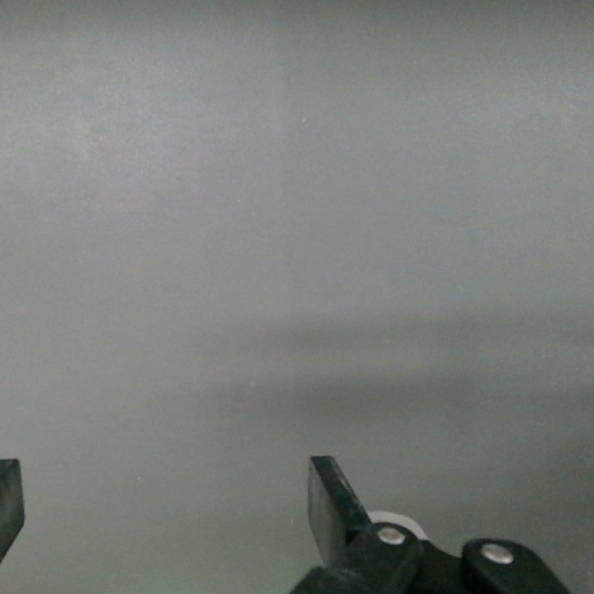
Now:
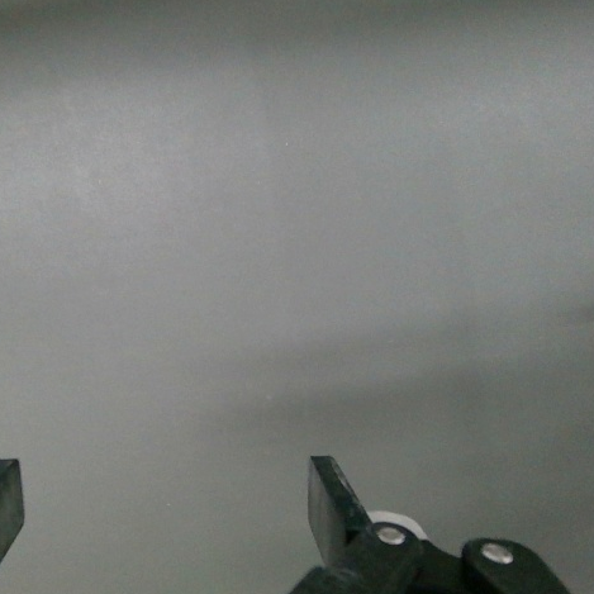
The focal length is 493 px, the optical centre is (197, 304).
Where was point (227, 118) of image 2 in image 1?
[243, 84]
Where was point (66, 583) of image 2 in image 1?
[30, 542]
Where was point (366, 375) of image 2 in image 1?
[356, 372]
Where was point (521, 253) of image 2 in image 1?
[536, 265]
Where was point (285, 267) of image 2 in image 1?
[286, 251]
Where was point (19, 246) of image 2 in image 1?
[11, 198]
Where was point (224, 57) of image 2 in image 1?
[248, 17]
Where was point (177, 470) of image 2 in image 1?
[152, 445]
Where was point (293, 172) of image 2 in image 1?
[306, 151]
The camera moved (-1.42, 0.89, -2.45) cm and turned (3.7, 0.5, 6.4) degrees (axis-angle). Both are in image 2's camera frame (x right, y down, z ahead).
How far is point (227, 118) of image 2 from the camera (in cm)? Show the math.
Match in image 1: (243, 84)
Lens distortion: small
With the camera's turn undone = (243, 84) rotated by (-3.7, -0.5, -6.4) degrees = (215, 118)
Disparity in x = 215 − 227 = -12 px
Pixels from centre = 215 − 197 = 18 px
Depth = (focal length × move right − pixels from centre × move ahead) ÷ disparity = (493 × (-1.42) − 18 × (-2.45)) ÷ (-12) = (-700.06 − (-44.1)) ÷ (-12) = -655.96 ÷ (-12) = 54.7 cm
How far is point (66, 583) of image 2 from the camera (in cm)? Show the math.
Match in image 1: (30, 542)
Lens distortion: small
With the camera's turn undone = (30, 542) rotated by (-3.7, -0.5, -6.4) degrees = (50, 602)
Disparity in y = 602 − 583 = 19 px
Pixels from centre = 602 − 304 = 298 px
Depth = (focal length × move down − pixels from centre × move ahead) ÷ disparity = (493 × 0.89 − 298 × (-2.45)) ÷ 19 = (438.77 − (-730.1)) ÷ 19 = 1168.87 ÷ 19 = 61.5 cm
